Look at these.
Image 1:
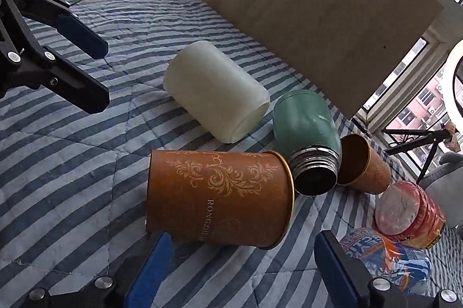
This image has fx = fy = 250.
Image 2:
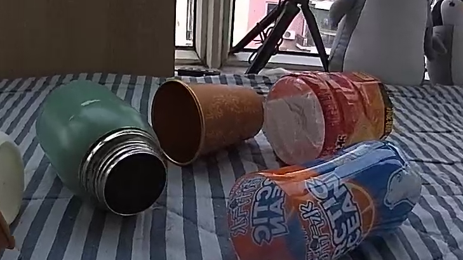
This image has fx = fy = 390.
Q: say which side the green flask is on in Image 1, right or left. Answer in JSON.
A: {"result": "right"}
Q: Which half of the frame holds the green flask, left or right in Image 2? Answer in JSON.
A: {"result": "left"}
